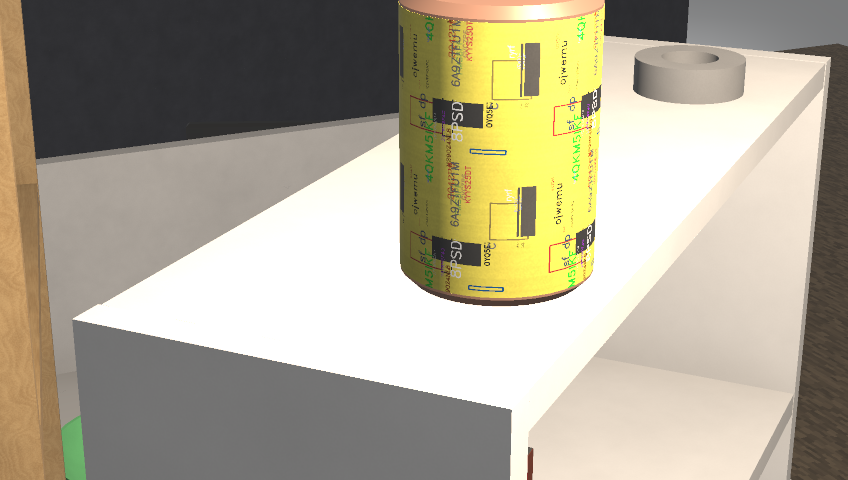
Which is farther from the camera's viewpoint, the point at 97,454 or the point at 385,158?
the point at 385,158

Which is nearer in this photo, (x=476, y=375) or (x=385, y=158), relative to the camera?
(x=476, y=375)

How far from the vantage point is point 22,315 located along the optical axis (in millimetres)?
694

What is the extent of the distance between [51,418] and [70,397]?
0.309 meters

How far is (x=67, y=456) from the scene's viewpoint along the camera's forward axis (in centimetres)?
131.2

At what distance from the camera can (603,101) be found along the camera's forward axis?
81.1cm

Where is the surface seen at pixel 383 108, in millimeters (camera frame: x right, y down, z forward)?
(-127, -414, 4655)

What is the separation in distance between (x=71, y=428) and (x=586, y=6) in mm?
933

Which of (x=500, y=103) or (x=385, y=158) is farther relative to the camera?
(x=385, y=158)

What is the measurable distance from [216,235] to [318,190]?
936mm

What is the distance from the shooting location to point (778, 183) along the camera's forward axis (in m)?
0.933

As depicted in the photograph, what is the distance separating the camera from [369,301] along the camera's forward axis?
54.3 cm

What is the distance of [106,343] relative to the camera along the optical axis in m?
0.523

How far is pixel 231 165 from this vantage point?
1.566 metres

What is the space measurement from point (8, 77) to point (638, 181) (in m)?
0.593

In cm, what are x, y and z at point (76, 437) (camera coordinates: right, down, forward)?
(-31.3, 17.8, 133.3)

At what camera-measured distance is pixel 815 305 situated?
3941 mm
